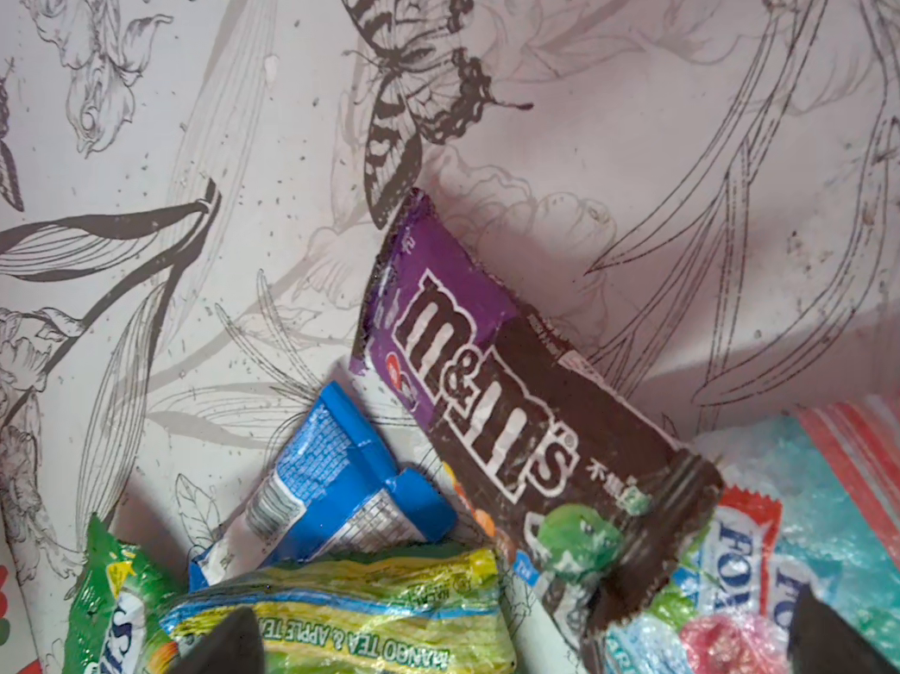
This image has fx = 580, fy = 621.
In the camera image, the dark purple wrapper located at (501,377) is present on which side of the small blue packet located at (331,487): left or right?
right
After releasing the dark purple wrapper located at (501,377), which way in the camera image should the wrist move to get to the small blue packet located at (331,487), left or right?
left
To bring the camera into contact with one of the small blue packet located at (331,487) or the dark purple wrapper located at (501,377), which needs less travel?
the dark purple wrapper
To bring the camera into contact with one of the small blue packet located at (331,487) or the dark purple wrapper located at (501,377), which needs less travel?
the dark purple wrapper
